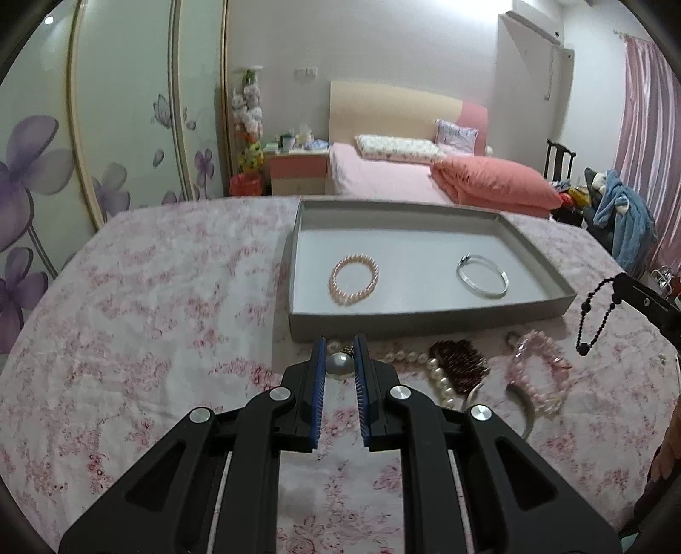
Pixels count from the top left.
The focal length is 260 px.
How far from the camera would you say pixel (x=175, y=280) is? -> The camera is 25.9 centimetres from pixel (x=175, y=280).
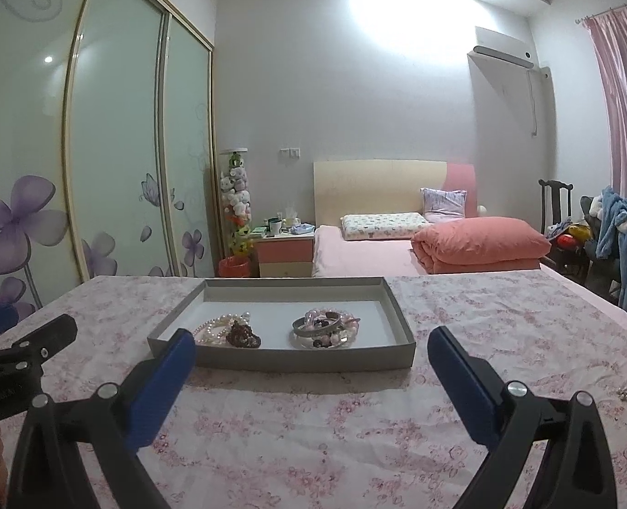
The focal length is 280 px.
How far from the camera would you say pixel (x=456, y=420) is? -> The camera is 20.7 centimetres from pixel (x=456, y=420).
